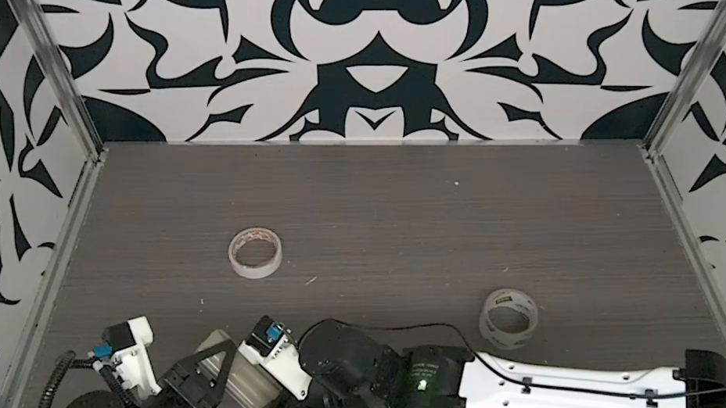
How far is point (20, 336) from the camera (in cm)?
101.6
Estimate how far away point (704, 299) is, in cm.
105.1
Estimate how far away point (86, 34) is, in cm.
107.4
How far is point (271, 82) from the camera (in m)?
1.16
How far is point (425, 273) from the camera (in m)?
1.04
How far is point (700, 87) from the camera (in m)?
1.13
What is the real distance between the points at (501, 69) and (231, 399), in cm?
77.7
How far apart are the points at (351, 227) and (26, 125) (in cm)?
60.2
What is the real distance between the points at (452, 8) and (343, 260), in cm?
48.2
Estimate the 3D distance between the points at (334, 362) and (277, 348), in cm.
10.3
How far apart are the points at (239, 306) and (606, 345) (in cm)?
60.8
